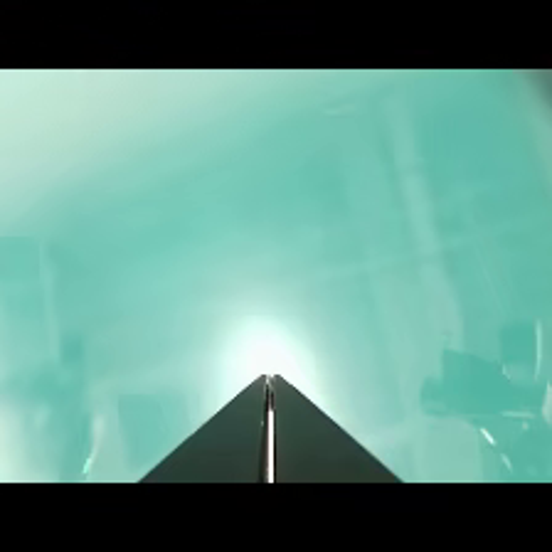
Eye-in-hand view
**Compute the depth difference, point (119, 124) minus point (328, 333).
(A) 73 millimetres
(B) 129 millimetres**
A

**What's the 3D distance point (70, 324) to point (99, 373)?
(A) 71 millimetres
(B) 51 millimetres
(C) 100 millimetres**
B

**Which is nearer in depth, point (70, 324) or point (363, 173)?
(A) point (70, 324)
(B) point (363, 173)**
B

